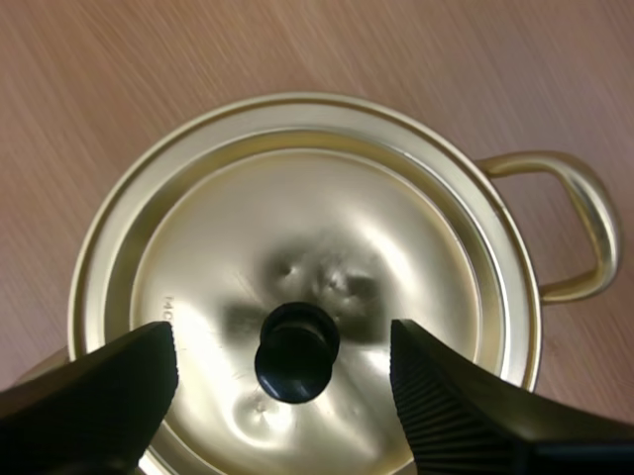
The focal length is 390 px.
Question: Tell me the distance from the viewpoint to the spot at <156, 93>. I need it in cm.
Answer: 20.0 centimeters

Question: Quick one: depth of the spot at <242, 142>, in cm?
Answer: 14.1 centimeters

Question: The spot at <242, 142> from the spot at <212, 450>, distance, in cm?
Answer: 11.9 centimeters

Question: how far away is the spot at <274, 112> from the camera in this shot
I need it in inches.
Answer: 5.5 inches

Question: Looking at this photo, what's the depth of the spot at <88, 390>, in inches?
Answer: 3.1 inches

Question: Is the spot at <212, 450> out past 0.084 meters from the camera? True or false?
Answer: true

